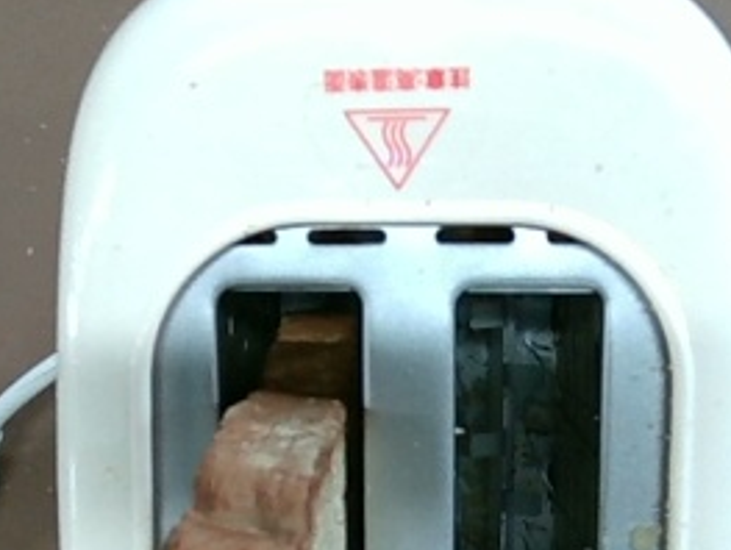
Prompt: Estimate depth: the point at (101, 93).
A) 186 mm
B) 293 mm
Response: A)

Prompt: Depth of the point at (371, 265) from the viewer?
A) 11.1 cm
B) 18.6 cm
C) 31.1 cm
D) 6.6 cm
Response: B)

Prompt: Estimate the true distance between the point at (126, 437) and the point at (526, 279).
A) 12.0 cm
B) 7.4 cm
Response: B)

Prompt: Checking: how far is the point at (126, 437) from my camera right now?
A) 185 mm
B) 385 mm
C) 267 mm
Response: A)

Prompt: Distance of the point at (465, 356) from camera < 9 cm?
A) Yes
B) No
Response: B)

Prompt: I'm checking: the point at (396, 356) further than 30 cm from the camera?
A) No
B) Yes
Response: A)

